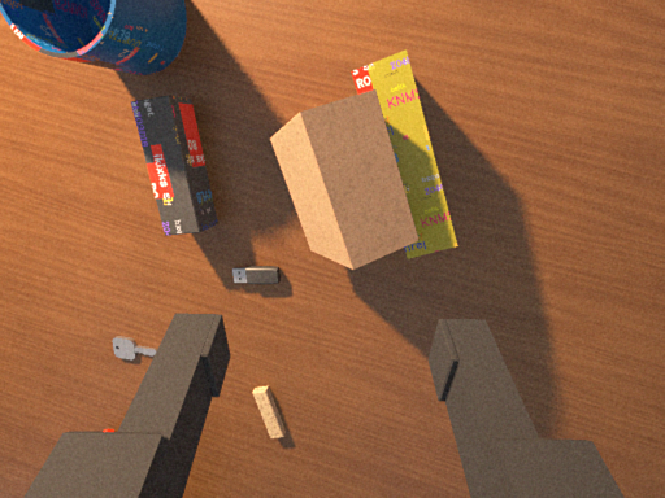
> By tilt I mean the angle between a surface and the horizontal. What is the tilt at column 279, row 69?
0°
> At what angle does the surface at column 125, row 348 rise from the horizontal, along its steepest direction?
1°
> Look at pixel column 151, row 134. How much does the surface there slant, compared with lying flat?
0°
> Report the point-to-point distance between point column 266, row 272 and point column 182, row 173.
0.097 m
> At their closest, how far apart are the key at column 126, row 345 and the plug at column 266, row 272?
0.115 m
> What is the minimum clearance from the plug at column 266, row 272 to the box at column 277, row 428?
0.103 m
